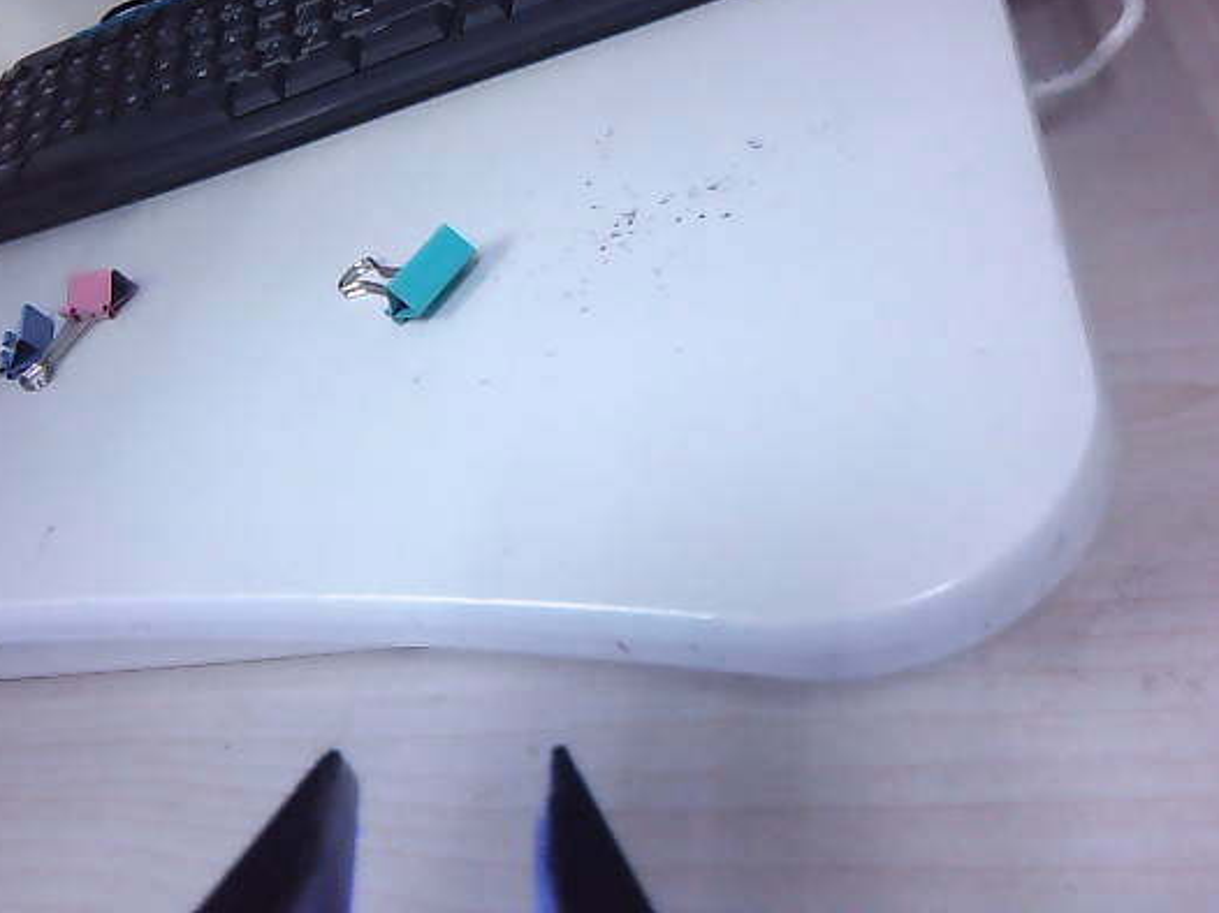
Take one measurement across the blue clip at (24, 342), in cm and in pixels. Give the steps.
Real span ≈ 2.6 cm
Endpoints: (2, 374), (44, 314)
Span in the image = √((44 - 2)² + (374 - 314)²) = 73 px
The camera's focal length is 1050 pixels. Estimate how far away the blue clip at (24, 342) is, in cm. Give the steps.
Depth = focal length × real span / span in the image = 1050 × 2.6 / 73 = 37.4 cm
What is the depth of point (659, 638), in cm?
19.0
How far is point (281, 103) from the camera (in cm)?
40.2
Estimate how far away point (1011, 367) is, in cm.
19.4
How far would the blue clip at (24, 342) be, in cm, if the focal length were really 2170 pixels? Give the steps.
Depth = focal length × real span / span in the image = 2170 × 2.6 / 73 = 77.3 cm
